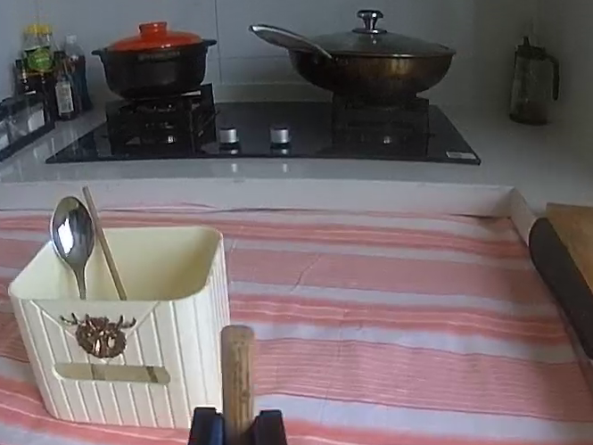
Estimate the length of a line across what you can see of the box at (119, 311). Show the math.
Real size ≈ 17.7 cm
Edge pixels: (119, 227), (119, 424)
Apparent size = 424 − 227 = 197 px
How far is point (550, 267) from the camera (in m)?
0.55
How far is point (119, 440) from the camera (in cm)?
43.0
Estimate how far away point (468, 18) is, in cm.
110.0
